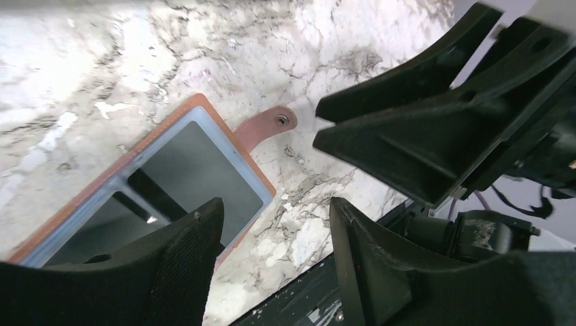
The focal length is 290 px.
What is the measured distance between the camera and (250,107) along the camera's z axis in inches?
9.20

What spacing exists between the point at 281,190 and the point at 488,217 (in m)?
0.275

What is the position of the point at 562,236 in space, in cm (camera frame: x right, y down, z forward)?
(51.8, 13.4, 55.7)

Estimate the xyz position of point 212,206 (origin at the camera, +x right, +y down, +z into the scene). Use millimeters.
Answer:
(-36, 18, 133)

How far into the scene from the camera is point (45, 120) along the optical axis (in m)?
0.145

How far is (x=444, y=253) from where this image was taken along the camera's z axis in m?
0.381

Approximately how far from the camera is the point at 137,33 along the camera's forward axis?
0.563 ft

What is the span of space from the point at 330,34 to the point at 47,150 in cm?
25.6

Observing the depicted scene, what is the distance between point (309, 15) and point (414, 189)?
19.3 centimetres

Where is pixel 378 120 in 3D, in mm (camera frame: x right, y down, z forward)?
(47, -25, 158)

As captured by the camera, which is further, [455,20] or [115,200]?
[455,20]

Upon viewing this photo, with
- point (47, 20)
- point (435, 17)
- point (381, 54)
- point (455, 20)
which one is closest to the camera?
point (47, 20)

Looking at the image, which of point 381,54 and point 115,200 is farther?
point 381,54

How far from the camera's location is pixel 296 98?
0.886 feet

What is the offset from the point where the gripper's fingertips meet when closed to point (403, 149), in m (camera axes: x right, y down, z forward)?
(0.070, -0.028, 0.014)

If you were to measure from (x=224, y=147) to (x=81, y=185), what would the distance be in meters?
0.086

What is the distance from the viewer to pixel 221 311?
227 millimetres

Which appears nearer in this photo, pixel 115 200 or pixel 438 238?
pixel 115 200

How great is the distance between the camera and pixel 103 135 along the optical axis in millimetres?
163

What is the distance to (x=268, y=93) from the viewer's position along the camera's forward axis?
246 millimetres

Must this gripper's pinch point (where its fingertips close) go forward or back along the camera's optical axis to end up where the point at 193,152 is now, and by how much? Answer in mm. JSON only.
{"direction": "forward", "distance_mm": 41}

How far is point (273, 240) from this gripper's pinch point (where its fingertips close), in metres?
0.122

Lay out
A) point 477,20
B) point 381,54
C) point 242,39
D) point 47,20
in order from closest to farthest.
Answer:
point 47,20, point 477,20, point 242,39, point 381,54

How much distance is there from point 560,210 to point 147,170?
709 mm

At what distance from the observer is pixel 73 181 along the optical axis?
15.5cm

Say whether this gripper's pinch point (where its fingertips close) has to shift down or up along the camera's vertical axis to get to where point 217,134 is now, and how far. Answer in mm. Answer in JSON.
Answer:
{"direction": "up", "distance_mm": 40}

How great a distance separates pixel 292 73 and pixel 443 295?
0.240m
